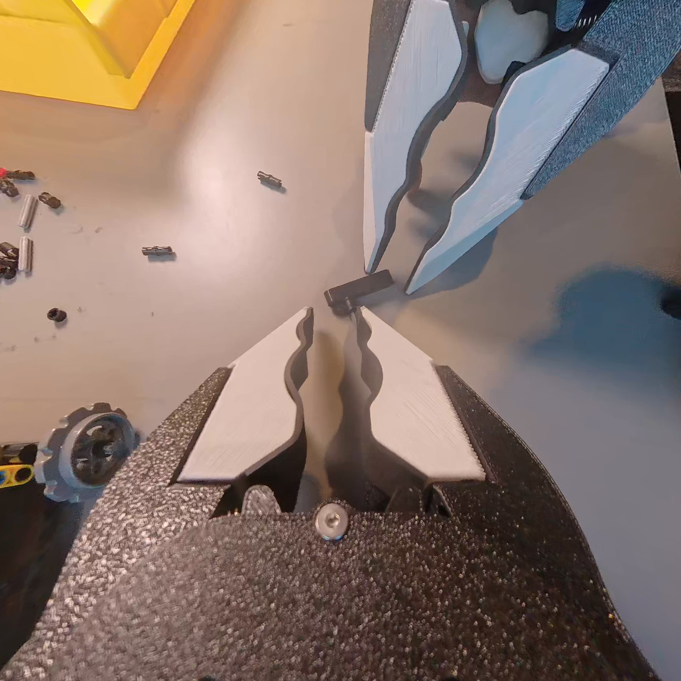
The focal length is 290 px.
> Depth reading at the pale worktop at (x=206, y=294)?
0.167 meters
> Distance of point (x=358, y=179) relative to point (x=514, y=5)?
0.102 meters
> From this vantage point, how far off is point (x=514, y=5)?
0.100 meters
